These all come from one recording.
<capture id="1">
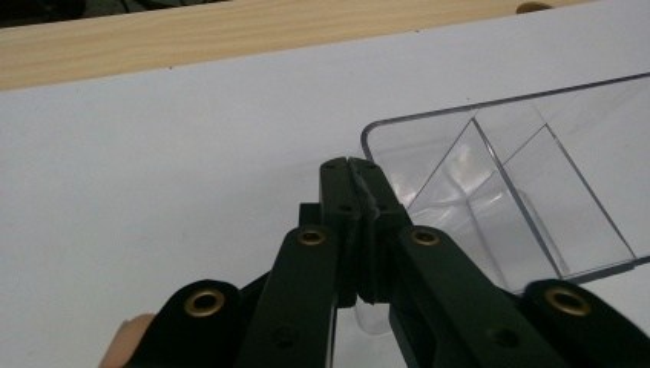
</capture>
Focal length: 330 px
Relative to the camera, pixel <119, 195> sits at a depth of 7.8 inches.
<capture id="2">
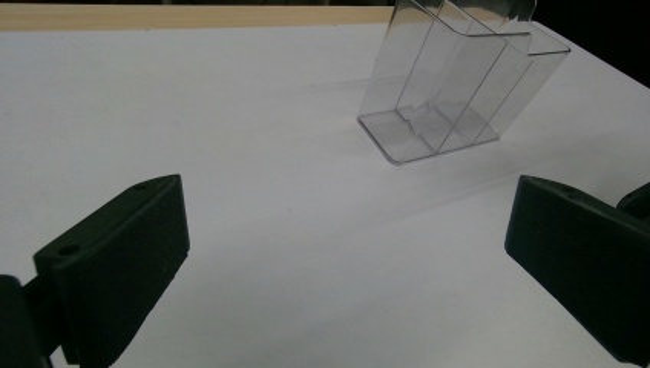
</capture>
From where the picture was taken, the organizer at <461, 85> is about 8.1 inches away.
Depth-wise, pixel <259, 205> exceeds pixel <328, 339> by 1.7 inches.
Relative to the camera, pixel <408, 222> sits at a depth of 8.5 inches.
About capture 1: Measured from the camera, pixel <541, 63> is 10.3 inches away.
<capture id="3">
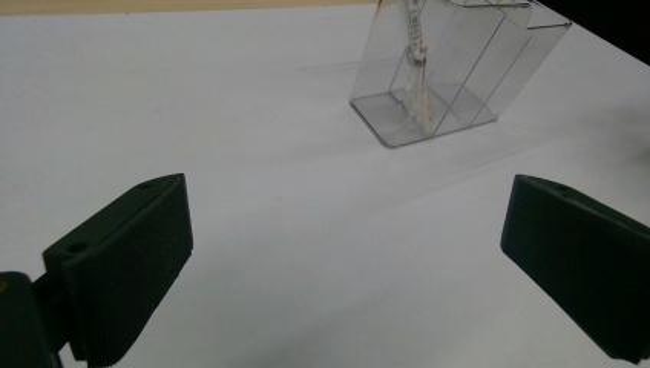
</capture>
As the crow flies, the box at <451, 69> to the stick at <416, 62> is 0.9 inches.
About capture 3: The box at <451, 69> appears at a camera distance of 7.9 inches.
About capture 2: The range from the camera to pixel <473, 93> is 8.7 inches.
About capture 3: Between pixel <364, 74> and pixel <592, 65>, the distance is 14.1 inches.
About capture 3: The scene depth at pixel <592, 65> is 16.2 inches.
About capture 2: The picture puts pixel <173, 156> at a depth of 8.3 inches.
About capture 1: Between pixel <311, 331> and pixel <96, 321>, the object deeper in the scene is pixel <96, 321>.
